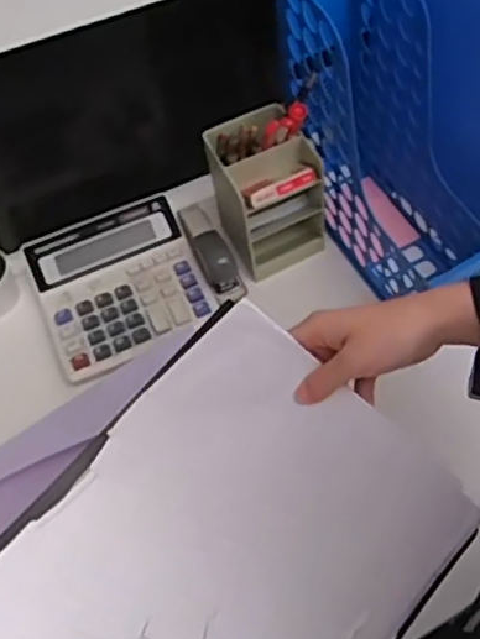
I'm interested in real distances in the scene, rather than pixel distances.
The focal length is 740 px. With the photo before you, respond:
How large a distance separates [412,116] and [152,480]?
16.24 inches

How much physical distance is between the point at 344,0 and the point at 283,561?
48.6 cm

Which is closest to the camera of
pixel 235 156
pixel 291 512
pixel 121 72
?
pixel 291 512

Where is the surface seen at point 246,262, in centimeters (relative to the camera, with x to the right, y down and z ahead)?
(0.9, -6.1, 79.0)

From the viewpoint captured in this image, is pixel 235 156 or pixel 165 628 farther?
pixel 235 156

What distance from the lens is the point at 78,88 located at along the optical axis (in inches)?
36.03

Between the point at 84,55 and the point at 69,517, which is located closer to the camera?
the point at 69,517

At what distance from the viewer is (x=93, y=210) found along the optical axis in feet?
2.69

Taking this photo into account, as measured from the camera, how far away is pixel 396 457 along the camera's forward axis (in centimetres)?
49.2

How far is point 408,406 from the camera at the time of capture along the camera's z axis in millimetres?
599

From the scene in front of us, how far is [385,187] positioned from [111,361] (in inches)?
13.75

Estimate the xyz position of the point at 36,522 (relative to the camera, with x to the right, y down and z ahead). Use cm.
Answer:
(-11.2, 11.3, 46.5)

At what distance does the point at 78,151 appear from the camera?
911mm

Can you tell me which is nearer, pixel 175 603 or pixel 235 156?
pixel 175 603

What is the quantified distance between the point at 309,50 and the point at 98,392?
0.36 meters

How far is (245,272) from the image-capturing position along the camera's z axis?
2.578 feet

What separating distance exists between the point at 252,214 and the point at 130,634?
14.78 inches

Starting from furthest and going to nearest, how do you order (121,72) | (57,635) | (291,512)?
(121,72), (291,512), (57,635)

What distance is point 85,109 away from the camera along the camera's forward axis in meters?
0.91

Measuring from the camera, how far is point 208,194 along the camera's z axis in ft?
2.71

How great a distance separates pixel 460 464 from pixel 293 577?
186 mm

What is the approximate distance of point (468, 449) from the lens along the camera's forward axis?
0.59m

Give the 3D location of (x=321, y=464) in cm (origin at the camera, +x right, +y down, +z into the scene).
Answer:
(5.5, 9.4, 49.6)
